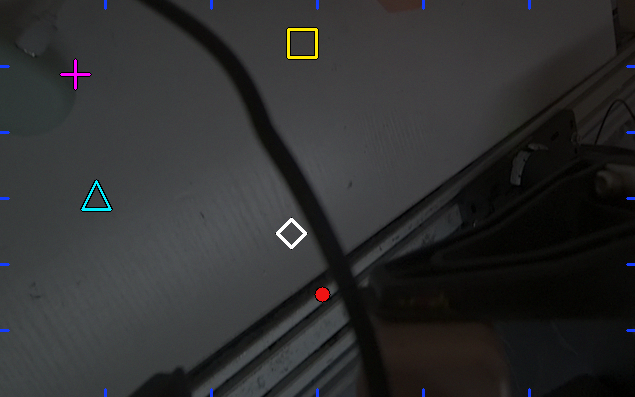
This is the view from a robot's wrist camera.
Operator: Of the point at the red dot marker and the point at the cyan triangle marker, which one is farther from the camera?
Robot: point at the red dot marker
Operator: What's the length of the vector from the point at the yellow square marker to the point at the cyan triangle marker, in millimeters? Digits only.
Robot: 156
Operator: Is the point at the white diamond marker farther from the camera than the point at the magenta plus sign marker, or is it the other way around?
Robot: point at the white diamond marker
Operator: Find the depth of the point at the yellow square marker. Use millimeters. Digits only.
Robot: 339
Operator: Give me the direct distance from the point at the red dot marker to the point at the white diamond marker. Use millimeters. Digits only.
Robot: 57
